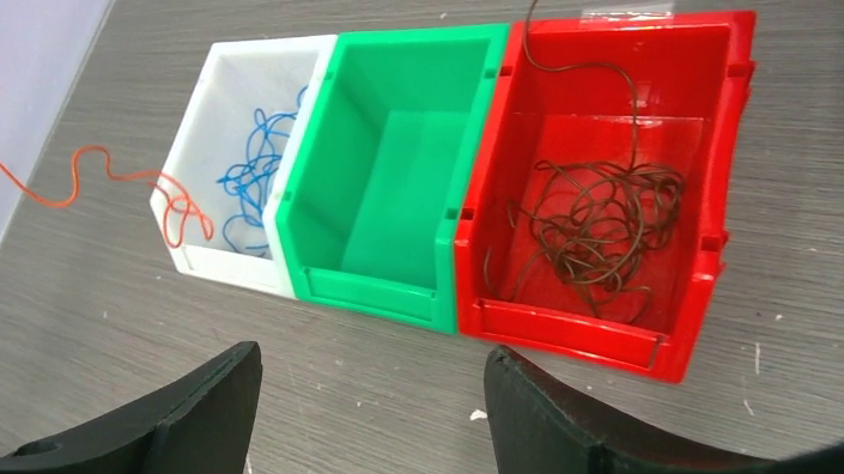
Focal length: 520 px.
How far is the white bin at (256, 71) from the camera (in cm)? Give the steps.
Actual span ≈ 18.5 cm
Opposite edges: (220, 281), (259, 40)
Span in the image = √((259 − 220)² + (281 − 40)²) = 244 px
Distance = focal length × actual span / span in the image = 520 × 18.5 / 244 = 39.4 cm
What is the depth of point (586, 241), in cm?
31.5
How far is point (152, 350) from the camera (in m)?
0.450
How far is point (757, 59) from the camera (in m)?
0.314
